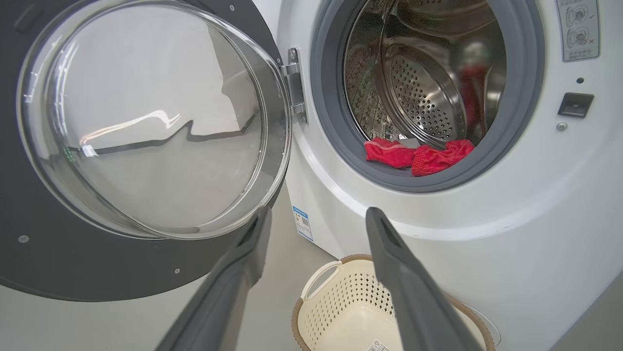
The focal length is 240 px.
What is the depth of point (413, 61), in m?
0.605
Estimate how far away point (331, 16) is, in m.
0.350
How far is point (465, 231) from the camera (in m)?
0.339
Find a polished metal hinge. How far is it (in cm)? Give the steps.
Pixel: (290, 69)
Edge pixels: (288, 50), (295, 115)
Size in the image = sqrt((295 - 288)^2 + (115 - 50)^2) = 65 px
Actual size ≈ 11.9 cm
Distance = focal length * actual size / size in the image = 240 * 11.9 / 65 = 43.9 cm
